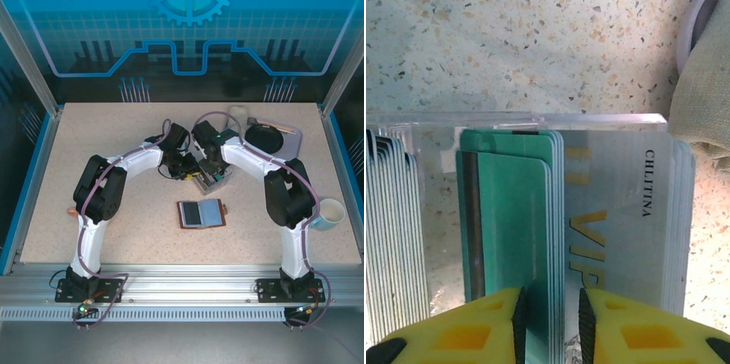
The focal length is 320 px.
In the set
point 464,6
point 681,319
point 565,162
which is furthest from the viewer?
point 464,6

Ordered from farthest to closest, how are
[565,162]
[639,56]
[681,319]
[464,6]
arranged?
1. [639,56]
2. [464,6]
3. [565,162]
4. [681,319]

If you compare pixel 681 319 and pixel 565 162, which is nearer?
pixel 681 319

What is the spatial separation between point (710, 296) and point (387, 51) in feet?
0.682

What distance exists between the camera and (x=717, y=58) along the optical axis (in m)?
0.123

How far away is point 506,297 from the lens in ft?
0.269

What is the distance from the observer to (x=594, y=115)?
0.150 m

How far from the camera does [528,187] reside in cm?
8.6

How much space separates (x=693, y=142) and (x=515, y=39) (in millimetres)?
89

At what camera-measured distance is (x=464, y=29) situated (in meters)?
0.130

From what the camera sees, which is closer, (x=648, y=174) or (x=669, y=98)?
(x=648, y=174)

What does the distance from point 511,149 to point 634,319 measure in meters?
0.052

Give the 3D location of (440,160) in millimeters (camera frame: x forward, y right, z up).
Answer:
(136, -45, 9)

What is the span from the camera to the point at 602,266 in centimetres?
9.4

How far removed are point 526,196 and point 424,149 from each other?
0.067m

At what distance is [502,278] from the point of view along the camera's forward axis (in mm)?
99

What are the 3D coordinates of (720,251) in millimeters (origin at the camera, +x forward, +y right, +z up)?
(185, 100, -40)

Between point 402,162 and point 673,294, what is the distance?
80 mm

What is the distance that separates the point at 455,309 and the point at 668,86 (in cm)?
13.9

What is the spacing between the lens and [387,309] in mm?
87

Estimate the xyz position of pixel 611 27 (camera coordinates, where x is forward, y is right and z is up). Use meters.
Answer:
(0.145, 0.028, 0.070)

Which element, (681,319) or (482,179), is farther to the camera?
(482,179)

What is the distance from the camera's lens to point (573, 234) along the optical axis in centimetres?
9.7
